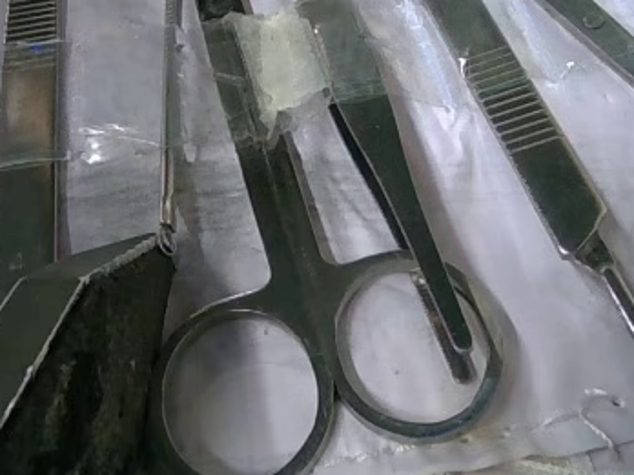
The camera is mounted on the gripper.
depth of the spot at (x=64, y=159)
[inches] Around 4.5in.
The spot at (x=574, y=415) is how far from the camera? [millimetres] Around 88mm.
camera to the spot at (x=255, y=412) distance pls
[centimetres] Around 9.4cm.
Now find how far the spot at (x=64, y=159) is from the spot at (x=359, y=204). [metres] Around 0.047m.
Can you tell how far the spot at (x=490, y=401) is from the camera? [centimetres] Around 8.8cm.
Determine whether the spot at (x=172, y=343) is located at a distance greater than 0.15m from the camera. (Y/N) N.
